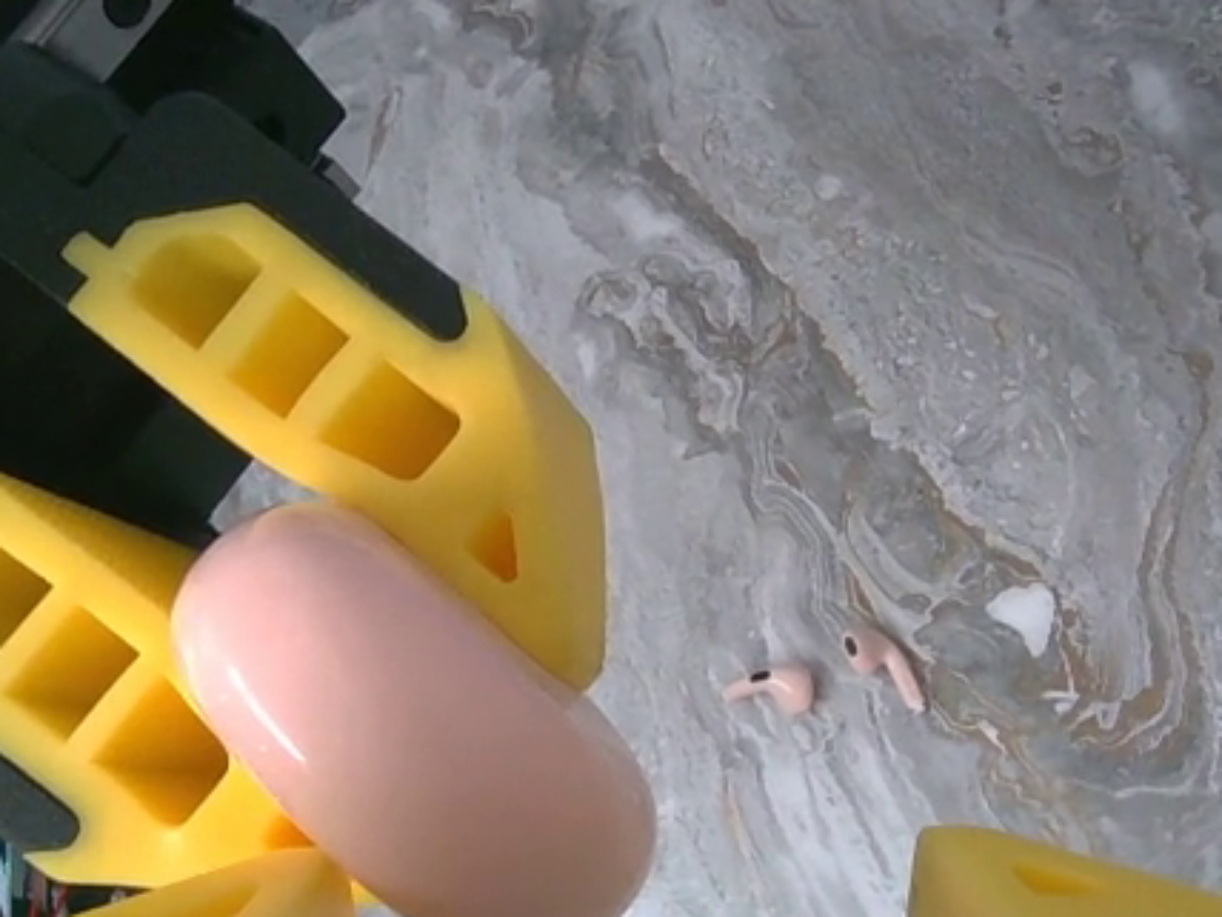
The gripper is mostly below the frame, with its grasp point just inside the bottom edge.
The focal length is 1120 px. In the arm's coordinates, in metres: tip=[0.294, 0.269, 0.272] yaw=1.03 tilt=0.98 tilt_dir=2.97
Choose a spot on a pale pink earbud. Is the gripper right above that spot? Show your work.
Pale pink earbud: at (875, 649)
Spot straight below the gripper: (633, 886)
Gap right in the image ≈ -0.045 m (as if seen from straight overhead; perspective puts the point's pixel right of the landing spot)
Gap up in the image ≈ 0.089 m
Image right, in the arm's axes = (cos(yaw), sin(yaw)) = (cos(1.03), sin(1.03)) = (0.515, 0.857)
Image up, in the arm's axes = (-sin(yaw), cos(yaw)) = (-0.857, 0.515)
Move = gap right × image right + gap up × image up = -0.045 × (0.515, 0.857) + 0.089 × (-0.857, 0.515) = (-0.099, 0.007) m
Goal = tip + move = (0.294, 0.269) + (-0.099, 0.007) = (0.195, 0.276) m
Distance to move = √((-0.099)² + 0.007²) = 0.099 m
Lined up (within 0.02 m)? 0.099 ≥ 0.02, so no
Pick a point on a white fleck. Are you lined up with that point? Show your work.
White fleck: at (1026, 607)
Spot straight below the gripper: (633, 886)
Gap right in the image ≈ 0.000 m
Gap up in the image ≈ 0.097 m
Image right, in the arm's axes = (cos(yaw), sin(yaw)) = (cos(1.03), sin(1.03)) = (0.515, 0.857)
Image up, in the arm's axes = (-sin(yaw), cos(yaw)) = (-0.857, 0.515)
Move = gap right × image right + gap up × image up = 0.000 × (0.515, 0.857) + 0.097 × (-0.857, 0.515) = (-0.083, 0.050) m
Goal = tip + move = (0.294, 0.269) + (-0.083, 0.050) = (0.211, 0.319) m
Distance to move = √((-0.083)² + 0.050²) = 0.097 m
Lined up (within 0.02 m)? 0.097 ≥ 0.02, so no
